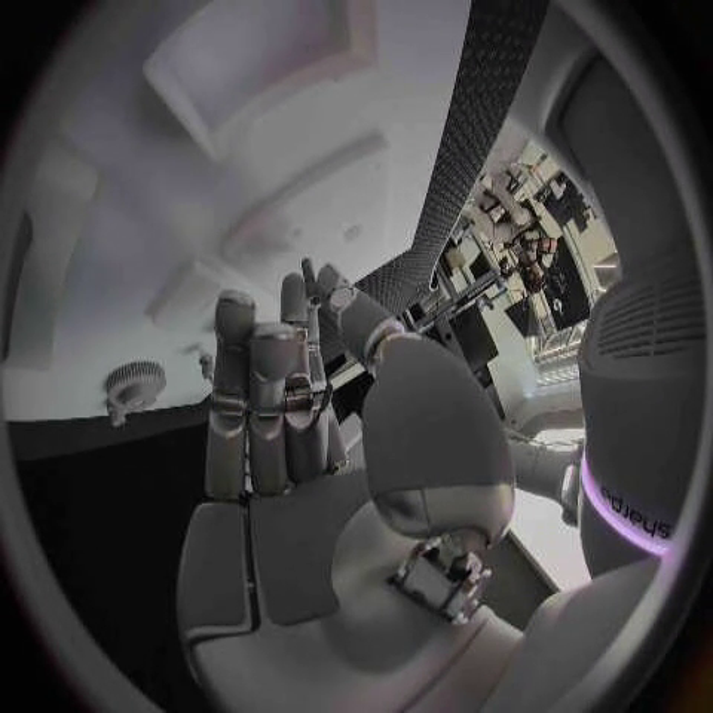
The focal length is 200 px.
For the log: distance between the surface at (511,233) and the surface at (430,265)? No need to be exact.
=> about 2481mm
How far is the surface at (522,355) from where the picture was taken? No need to be exact.
=> about 2838mm
depth of the surface at (479,352)
No need to be exact.
=> about 1100mm
